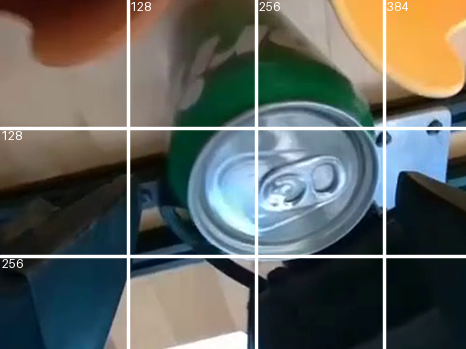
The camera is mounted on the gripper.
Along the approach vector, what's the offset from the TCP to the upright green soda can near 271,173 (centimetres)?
0.9
